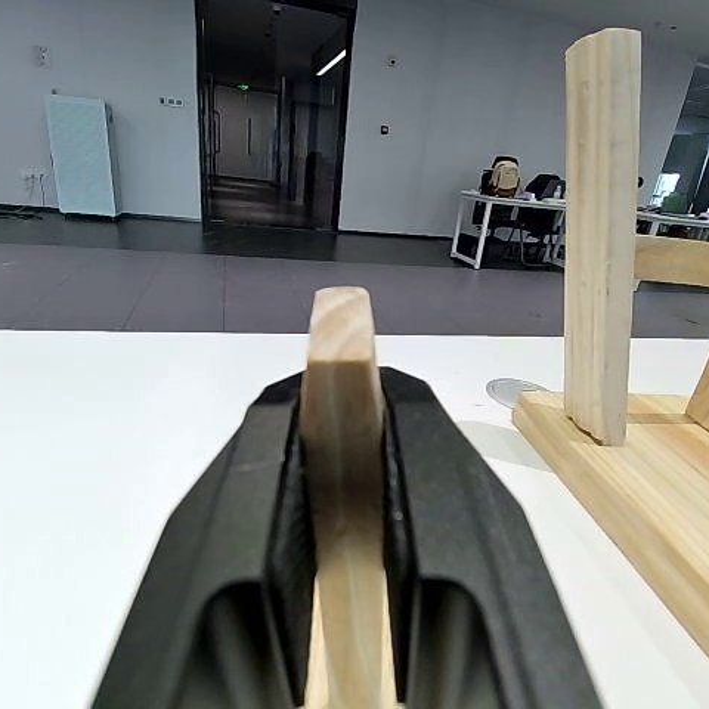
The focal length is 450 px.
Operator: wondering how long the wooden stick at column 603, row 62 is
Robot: End to end, the wooden stick at column 603, row 62 spans about 210 mm.
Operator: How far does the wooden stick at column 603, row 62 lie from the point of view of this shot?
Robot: Looking through the camera, the wooden stick at column 603, row 62 is about 213 mm away.
